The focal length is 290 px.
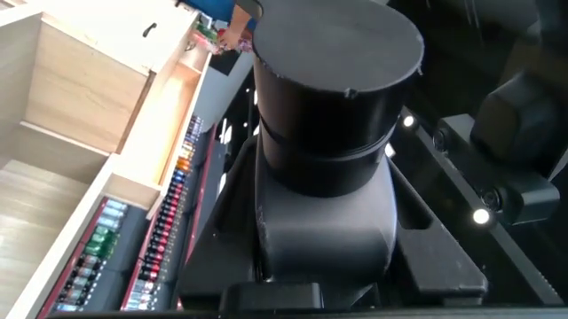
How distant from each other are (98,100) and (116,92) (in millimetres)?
58

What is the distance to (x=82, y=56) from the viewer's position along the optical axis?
0.73 metres

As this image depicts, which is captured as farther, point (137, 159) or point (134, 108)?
point (137, 159)

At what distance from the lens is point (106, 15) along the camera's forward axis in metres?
0.87

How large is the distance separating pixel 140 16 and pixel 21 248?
0.83 meters

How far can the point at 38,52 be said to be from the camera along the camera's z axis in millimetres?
713

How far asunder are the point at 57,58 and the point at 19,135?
270mm

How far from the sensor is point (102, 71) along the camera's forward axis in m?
0.76

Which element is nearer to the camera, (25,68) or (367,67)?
(367,67)

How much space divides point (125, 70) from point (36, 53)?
20.1cm

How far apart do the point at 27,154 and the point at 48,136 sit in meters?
0.10

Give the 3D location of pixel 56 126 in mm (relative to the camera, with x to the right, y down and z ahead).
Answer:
(-651, -93, 827)

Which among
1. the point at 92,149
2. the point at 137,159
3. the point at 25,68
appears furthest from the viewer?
the point at 137,159

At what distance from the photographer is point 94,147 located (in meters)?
0.89

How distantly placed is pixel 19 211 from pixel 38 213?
0.04m

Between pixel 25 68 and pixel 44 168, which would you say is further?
pixel 44 168

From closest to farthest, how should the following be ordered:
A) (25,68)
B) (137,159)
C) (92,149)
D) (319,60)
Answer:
(319,60)
(25,68)
(92,149)
(137,159)

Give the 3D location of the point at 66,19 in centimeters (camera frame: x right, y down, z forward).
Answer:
(-52.7, -34.1, 70.1)

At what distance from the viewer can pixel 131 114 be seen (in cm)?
82.9

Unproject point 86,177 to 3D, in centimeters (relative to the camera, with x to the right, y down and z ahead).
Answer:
(-63.1, 6.3, 92.8)

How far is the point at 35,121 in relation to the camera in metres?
0.81

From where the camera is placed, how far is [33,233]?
2.481 ft

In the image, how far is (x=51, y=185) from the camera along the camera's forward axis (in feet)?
2.87
